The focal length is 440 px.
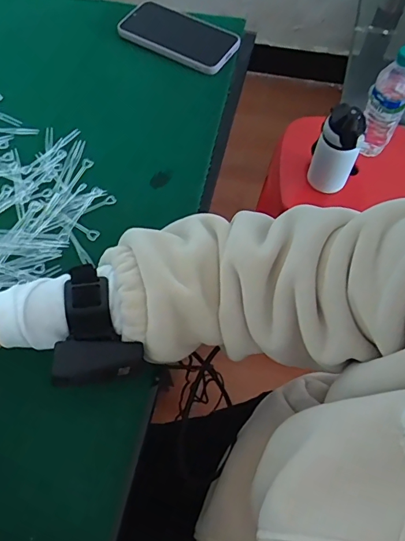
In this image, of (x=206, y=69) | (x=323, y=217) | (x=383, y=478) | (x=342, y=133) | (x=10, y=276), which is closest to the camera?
(x=383, y=478)

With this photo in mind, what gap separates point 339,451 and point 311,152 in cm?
68.1

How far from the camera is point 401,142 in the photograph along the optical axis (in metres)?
0.872

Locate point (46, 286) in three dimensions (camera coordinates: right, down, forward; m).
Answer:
(-0.129, 0.013, 0.366)

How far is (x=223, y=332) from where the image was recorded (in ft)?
1.263

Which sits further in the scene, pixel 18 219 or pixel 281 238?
pixel 18 219

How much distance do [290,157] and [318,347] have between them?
63.2 centimetres

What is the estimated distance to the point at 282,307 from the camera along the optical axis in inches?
13.57

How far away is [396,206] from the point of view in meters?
0.314

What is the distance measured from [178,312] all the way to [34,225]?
20.5 centimetres

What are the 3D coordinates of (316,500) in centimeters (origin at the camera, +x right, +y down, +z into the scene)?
(6.8, 13.8, 26.9)

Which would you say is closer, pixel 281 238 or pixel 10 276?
pixel 281 238

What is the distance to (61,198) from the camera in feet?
1.578

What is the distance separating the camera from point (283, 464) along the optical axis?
31.3 centimetres

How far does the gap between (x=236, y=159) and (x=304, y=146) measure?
0.598 m

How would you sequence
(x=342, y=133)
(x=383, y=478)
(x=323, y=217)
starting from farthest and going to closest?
(x=342, y=133), (x=323, y=217), (x=383, y=478)

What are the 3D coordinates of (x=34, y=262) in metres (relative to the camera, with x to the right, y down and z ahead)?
(-0.170, -0.008, 0.448)

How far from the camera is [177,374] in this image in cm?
49.7

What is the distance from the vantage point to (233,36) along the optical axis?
587mm

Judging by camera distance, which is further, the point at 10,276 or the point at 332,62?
the point at 332,62

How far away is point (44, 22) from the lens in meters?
0.611

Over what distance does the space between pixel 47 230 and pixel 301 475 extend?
335 millimetres

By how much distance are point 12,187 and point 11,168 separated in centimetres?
2.7
